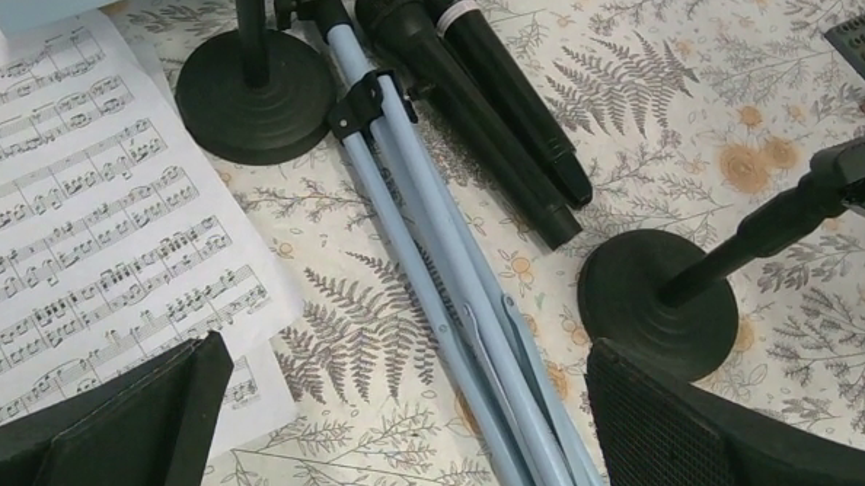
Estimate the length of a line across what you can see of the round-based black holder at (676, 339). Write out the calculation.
Physical span ≈ 10.9 cm
Edge pixels: (585, 263), (734, 337)
Apparent span = √((734 - 585)² + (337 - 263)²) = 166 px
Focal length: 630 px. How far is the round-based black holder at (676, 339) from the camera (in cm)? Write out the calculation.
Depth = focal length · physical span / apparent span = 630 · 10.9 / 166 = 41.4 cm
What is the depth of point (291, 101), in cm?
42.5
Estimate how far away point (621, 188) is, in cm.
46.3
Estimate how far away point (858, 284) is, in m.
0.46
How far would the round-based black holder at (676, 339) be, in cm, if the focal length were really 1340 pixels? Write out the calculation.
Depth = focal length · physical span / apparent span = 1340 · 10.9 / 166 = 88.0 cm
